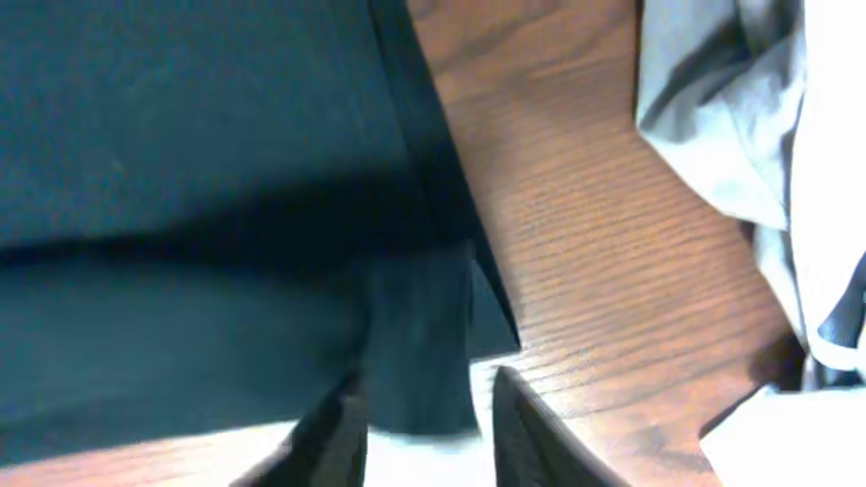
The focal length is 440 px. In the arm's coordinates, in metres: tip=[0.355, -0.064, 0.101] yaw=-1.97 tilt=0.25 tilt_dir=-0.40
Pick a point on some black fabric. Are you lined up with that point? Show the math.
Black fabric: pixel (230, 167)
Where the gripper would land: (430, 273)
Error right in the picture ≈ -0.090 m
Error up in the picture ≈ 0.048 m
Picture right, in the arm's axes = (cos(yaw), sin(yaw)) = (cos(-1.97), sin(-1.97)) = (-0.389, -0.921)
Picture up, in the arm's axes = (-sin(yaw), cos(yaw)) = (0.921, -0.389)
Move = error right × picture right + error up × picture up = -0.090 × (-0.389, -0.921) + 0.048 × (0.921, -0.389) = (0.079, 0.064) m
New position = tip + move = (0.355, -0.064) + (0.079, 0.064) = (0.434, 0.000) m
Distance to move = √(0.079² + 0.064²) = 0.102 m
Lined up (within 0.02 m)? 0.102 ≥ 0.02, so no
